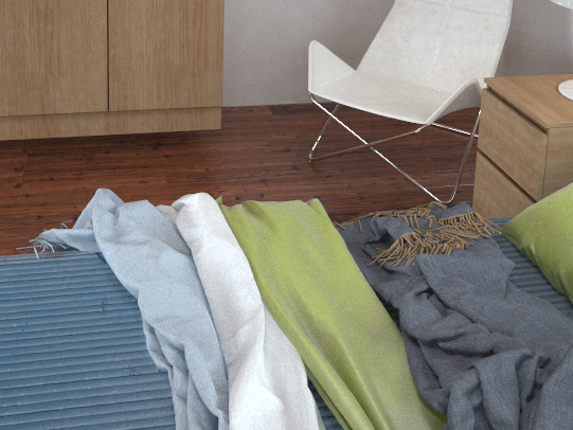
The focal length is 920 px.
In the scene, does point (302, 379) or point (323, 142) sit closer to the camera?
point (302, 379)

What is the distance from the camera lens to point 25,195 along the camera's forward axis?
3387mm

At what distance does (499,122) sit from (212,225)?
3.85 ft

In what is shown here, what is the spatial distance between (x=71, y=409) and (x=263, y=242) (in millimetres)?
621

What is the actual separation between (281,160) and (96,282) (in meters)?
1.55

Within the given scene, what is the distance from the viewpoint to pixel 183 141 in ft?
12.7

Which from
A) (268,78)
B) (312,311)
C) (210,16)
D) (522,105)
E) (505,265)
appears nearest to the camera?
(312,311)

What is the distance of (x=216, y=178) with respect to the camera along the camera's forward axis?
358cm

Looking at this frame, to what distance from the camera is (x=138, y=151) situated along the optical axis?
377 cm

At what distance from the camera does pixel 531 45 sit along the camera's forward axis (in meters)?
4.08

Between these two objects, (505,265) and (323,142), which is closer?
(505,265)

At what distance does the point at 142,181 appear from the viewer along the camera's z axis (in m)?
3.53

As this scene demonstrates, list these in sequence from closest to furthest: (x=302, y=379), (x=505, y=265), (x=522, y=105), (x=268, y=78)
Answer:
(x=302, y=379), (x=505, y=265), (x=522, y=105), (x=268, y=78)

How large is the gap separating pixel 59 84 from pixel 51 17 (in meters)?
0.26

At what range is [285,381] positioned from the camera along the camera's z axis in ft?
6.37

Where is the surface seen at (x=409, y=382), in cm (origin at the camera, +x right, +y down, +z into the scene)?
(23, 31, 190)

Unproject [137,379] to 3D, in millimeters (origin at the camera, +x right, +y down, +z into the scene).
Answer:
(-300, 318, 1996)

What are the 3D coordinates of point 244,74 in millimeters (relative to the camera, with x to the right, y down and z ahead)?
(-193, -627, 4219)

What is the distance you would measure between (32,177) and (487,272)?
1.96 meters

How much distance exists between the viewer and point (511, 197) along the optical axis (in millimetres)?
3047

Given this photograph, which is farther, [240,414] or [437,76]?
[437,76]

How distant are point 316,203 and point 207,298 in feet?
1.58

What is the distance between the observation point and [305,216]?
97.6 inches
